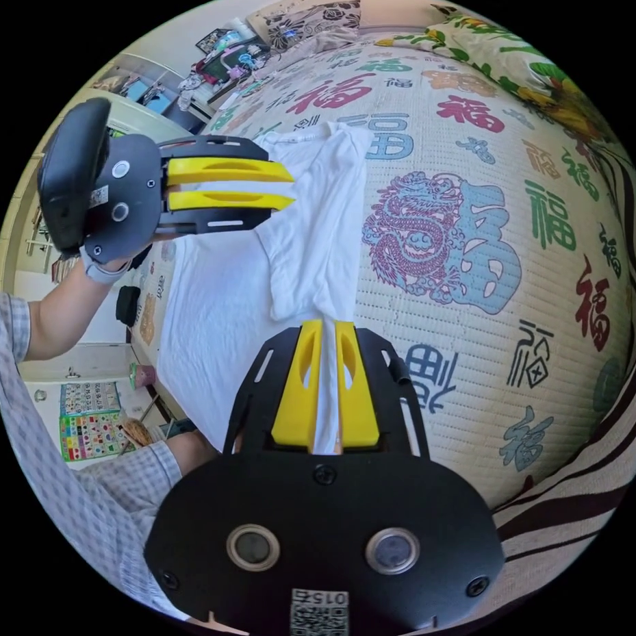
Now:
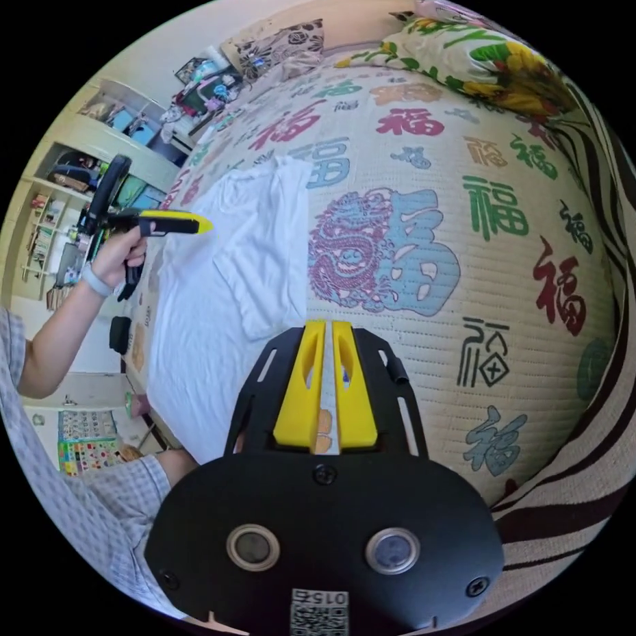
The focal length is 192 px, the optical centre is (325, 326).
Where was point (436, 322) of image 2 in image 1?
[497, 321]
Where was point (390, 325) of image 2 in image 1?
[456, 319]
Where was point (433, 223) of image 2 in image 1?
[500, 221]
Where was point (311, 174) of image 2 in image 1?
[370, 144]
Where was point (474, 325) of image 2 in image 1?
[527, 329]
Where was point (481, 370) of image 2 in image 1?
[527, 371]
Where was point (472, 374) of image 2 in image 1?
[520, 374]
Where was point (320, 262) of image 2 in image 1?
[384, 241]
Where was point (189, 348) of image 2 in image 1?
[211, 323]
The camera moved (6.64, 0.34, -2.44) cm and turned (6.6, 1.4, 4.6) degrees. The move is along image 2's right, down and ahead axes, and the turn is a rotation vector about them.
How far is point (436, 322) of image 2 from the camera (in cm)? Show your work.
Same point in image 1: (497, 321)
Lens distortion: too large to triangulate
Estimated depth: about 19.7 cm
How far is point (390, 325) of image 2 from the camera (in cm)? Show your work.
Same point in image 1: (456, 319)
Lens distortion: too large to triangulate
Estimated depth: about 21.3 cm
